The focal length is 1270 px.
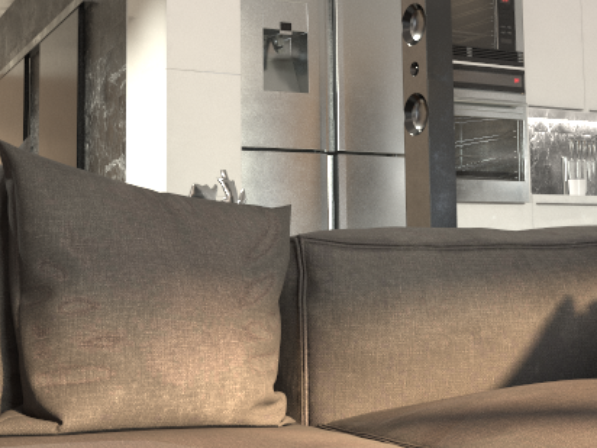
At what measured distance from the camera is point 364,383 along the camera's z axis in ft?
6.73

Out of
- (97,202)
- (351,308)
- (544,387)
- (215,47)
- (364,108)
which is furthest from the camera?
(364,108)

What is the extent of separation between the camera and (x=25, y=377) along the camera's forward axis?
1652 millimetres

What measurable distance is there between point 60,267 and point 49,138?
220 inches

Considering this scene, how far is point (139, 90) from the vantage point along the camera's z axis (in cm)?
554

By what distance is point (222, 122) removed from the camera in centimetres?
529

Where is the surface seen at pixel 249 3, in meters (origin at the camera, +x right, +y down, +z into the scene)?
(-0.20, -0.93, 5.39)

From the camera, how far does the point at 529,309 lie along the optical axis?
2130 mm

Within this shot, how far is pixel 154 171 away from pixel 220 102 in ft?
1.29

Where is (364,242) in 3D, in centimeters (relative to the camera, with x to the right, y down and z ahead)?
(11, 3, 212)

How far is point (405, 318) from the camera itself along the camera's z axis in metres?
2.07

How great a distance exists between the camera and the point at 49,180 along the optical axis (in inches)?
67.6

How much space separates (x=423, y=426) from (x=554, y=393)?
0.19m

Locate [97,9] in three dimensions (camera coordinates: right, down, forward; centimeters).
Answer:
(-97, -105, 630)

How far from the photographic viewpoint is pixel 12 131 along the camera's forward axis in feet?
27.2

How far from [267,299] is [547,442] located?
500 mm

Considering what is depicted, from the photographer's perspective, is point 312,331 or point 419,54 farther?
point 419,54

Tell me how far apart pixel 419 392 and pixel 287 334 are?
0.23m

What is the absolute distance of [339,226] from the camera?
5.54m

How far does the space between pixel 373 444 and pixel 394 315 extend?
49 cm

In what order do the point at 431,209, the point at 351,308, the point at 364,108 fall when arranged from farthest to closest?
the point at 364,108
the point at 431,209
the point at 351,308

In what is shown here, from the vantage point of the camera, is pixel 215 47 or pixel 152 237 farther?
pixel 215 47

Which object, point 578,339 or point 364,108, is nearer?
point 578,339
